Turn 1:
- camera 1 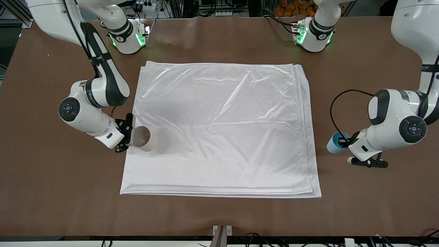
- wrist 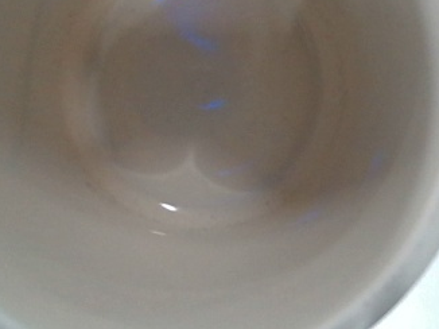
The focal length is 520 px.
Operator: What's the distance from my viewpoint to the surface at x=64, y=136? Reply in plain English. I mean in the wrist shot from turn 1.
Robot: Roughly 5.8 in from the viewpoint.
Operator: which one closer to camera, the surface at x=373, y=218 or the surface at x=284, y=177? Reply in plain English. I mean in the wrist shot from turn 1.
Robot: The surface at x=373, y=218, I think.
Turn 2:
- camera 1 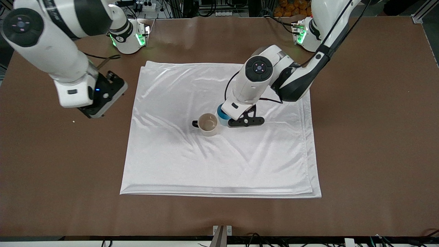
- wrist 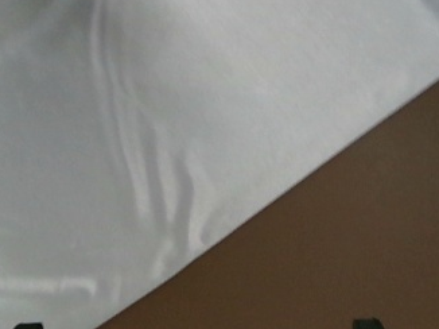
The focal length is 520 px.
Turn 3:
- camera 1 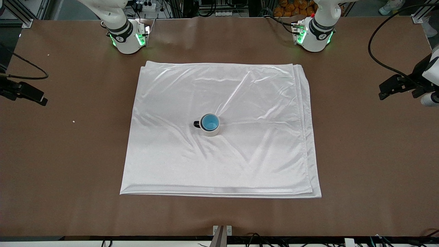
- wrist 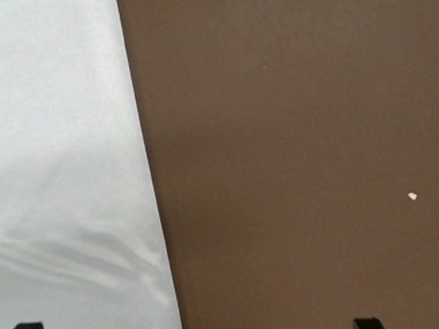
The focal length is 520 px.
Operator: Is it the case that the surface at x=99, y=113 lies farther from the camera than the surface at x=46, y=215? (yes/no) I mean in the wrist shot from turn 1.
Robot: yes
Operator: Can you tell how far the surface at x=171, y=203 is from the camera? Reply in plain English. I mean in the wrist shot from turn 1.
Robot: That's 6.2 in.
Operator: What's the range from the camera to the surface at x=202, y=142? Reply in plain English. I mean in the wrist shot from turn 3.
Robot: Approximately 23.8 in.
